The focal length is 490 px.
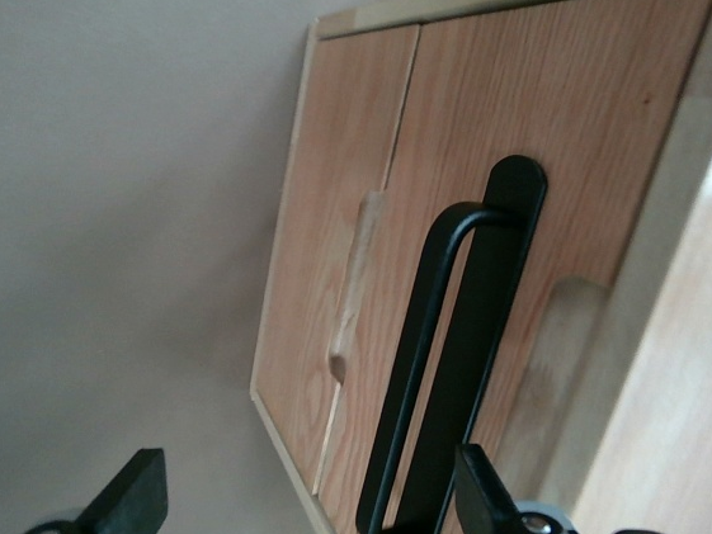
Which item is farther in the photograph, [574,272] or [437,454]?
[437,454]

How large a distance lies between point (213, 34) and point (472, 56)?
21.7cm

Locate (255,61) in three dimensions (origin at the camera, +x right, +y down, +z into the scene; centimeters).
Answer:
(-7.8, -15.8, 37.8)

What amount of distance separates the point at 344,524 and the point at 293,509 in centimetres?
29.4

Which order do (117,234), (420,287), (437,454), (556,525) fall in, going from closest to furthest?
1. (556,525)
2. (420,287)
3. (437,454)
4. (117,234)

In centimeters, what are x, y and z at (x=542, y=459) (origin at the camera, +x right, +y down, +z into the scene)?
(6.8, 7.1, 18.0)

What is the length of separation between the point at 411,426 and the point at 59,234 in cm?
28.9

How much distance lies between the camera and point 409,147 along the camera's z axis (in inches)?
10.44

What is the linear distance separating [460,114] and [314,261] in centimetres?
16.6

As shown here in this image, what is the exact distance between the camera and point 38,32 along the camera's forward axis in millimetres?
313

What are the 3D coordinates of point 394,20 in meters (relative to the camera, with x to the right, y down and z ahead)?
(0.022, -0.144, 0.290)

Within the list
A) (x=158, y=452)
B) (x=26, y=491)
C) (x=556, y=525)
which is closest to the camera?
(x=556, y=525)

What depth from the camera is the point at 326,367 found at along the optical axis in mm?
330

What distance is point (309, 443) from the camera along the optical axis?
13.54 inches

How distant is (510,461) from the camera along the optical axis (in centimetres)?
19.3

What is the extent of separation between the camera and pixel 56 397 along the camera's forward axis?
0.395m

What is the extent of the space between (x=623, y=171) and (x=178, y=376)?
391 millimetres

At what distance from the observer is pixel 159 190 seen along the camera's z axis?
0.378 meters

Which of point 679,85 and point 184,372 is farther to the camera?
point 184,372

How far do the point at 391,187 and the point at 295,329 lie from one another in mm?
158

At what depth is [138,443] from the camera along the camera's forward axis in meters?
0.441

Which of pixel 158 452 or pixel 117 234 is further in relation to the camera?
pixel 117 234

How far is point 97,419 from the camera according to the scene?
0.416 m
